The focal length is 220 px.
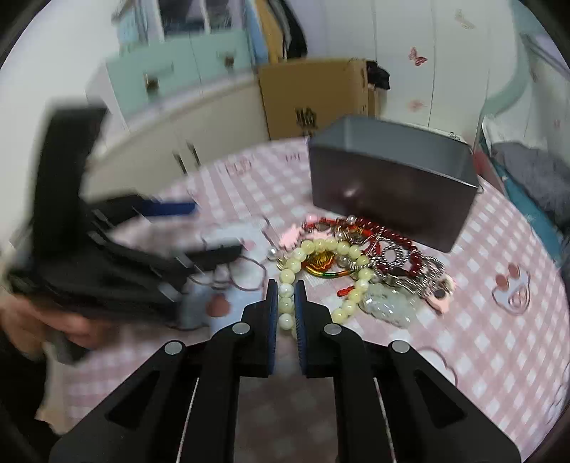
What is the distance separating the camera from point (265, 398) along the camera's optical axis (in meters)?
0.10

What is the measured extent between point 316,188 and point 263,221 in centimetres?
5.9

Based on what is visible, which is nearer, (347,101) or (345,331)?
(345,331)

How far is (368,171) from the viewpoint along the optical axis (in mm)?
151

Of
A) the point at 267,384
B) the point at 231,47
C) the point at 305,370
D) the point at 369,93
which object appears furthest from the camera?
the point at 369,93

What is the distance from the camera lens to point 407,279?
13.5 cm

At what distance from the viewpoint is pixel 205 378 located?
49 mm

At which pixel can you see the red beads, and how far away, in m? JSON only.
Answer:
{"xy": [385, 235], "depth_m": 0.169}

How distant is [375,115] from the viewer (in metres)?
1.05

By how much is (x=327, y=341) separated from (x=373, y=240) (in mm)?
119

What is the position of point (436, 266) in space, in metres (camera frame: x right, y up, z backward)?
(0.115, -0.026, -0.137)

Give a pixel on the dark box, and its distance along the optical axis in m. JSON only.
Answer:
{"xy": [388, 185], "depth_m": 0.147}

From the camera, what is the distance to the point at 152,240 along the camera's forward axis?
0.21 m

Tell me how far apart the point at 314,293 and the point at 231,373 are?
0.332ft

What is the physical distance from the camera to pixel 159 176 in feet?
2.02

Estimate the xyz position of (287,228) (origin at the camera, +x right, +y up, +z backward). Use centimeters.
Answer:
(0.3, 0.3, -19.6)

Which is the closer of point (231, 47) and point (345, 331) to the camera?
point (345, 331)

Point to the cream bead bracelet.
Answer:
[321,249]

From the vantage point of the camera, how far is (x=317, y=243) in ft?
0.52

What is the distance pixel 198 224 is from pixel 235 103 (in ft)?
2.60
